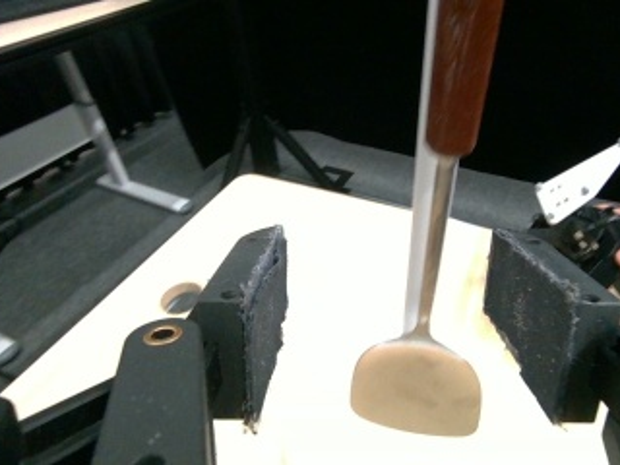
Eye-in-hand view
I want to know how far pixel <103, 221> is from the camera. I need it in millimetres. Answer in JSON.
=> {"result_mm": 1840}
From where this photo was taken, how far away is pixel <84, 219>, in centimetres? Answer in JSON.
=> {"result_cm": 186.1}
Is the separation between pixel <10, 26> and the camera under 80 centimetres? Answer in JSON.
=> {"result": false}
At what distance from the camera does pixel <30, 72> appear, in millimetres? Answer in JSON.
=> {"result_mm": 1844}
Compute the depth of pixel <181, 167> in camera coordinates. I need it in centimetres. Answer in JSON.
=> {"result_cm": 210.9}
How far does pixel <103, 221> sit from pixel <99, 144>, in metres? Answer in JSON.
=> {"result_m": 0.323}
